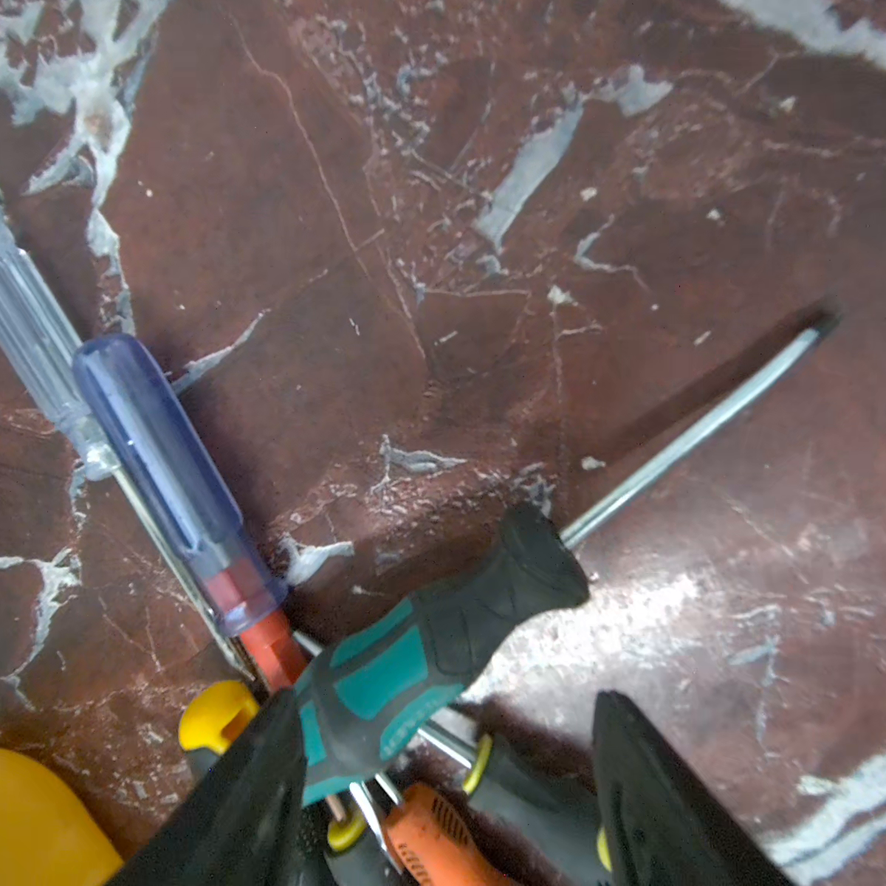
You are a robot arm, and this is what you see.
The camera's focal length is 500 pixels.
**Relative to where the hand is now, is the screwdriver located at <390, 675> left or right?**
Left.

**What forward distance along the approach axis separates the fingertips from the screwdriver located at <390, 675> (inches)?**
0.7 inches.

